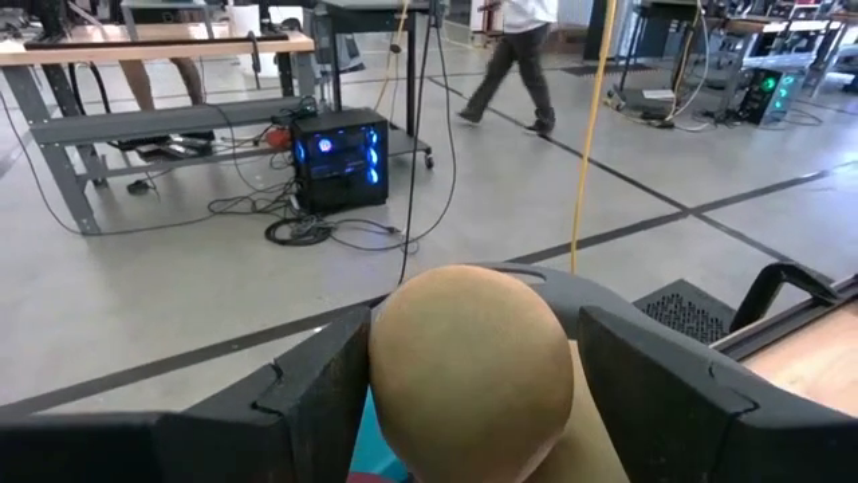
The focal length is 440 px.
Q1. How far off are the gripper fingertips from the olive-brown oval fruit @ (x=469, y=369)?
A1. 23 mm

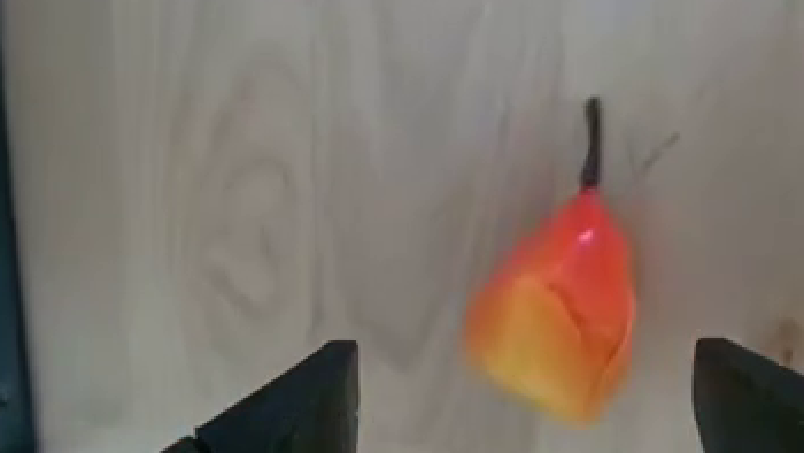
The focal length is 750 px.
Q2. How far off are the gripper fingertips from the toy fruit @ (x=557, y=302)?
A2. 11 mm

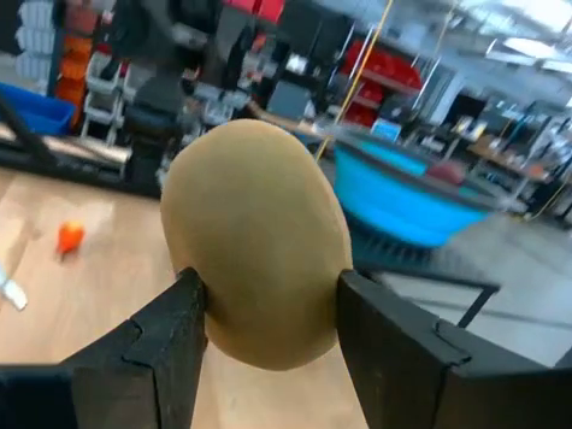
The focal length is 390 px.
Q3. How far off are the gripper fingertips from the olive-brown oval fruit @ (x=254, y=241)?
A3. 19 mm

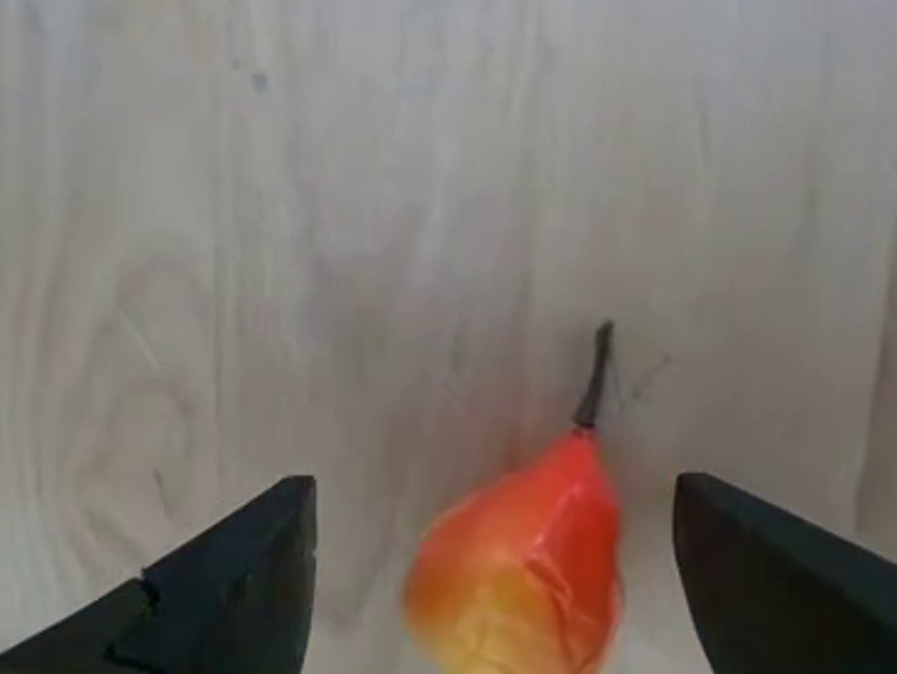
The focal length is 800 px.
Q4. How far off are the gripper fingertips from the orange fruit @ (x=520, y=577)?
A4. 21 mm

